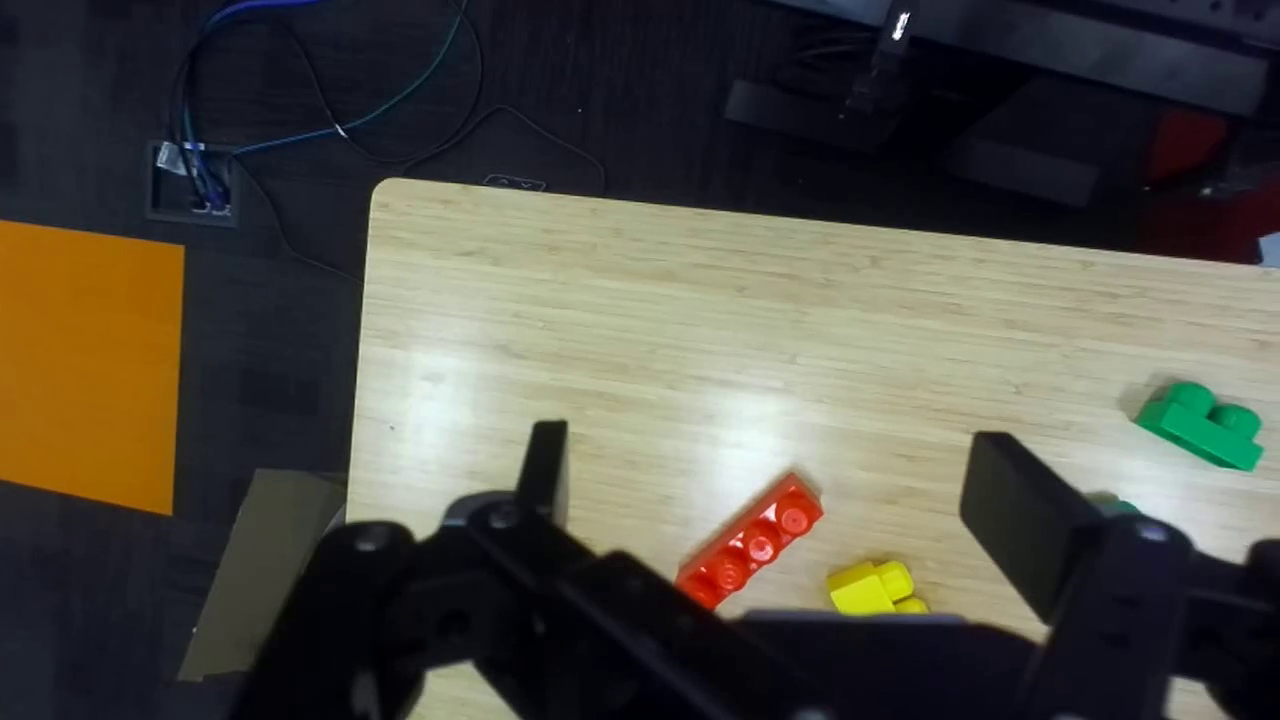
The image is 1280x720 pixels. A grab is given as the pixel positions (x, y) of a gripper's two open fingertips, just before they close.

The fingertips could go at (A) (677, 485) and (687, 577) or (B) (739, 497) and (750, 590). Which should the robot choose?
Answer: B

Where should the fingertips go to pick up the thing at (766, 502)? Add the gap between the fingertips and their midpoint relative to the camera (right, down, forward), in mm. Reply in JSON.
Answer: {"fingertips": [[724, 517], [771, 569]], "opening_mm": 53, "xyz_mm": [83, 136, 558]}

